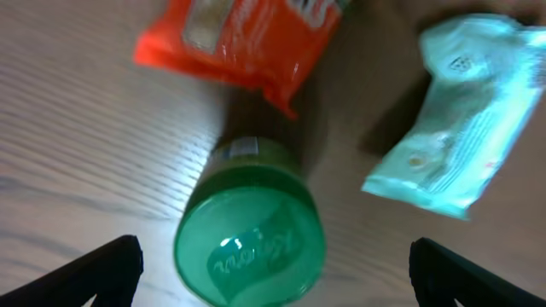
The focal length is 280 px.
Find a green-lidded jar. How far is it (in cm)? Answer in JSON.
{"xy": [251, 246], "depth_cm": 12.0}
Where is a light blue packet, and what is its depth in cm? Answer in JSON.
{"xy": [484, 55], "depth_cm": 15.1}
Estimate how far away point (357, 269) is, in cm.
23.1
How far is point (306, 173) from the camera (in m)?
0.201
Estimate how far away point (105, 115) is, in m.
0.177
